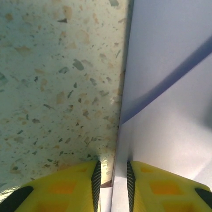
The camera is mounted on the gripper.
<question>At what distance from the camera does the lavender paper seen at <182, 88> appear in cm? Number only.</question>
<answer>8.8</answer>
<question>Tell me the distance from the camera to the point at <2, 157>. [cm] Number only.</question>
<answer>7.0</answer>
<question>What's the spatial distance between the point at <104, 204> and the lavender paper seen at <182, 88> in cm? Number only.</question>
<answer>8.5</answer>
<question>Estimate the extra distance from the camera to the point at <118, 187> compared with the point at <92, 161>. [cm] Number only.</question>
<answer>2.1</answer>
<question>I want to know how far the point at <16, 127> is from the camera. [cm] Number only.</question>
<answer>6.7</answer>
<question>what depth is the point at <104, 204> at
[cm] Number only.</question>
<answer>10.9</answer>
